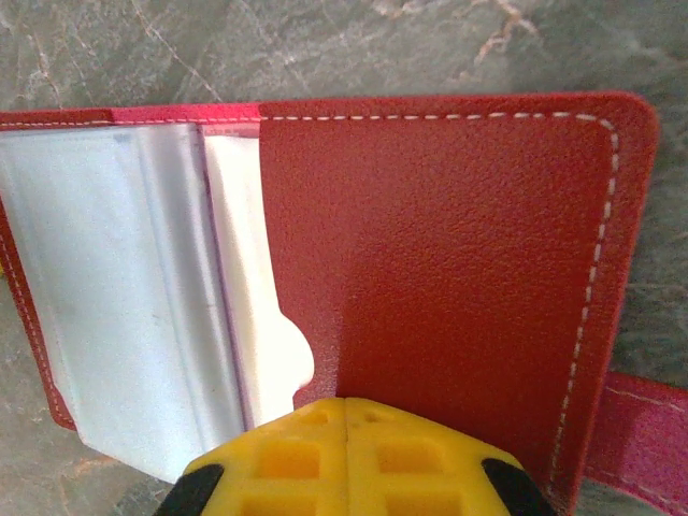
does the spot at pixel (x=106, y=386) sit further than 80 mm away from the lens yes
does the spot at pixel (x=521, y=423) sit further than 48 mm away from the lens yes
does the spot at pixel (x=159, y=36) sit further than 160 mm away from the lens no
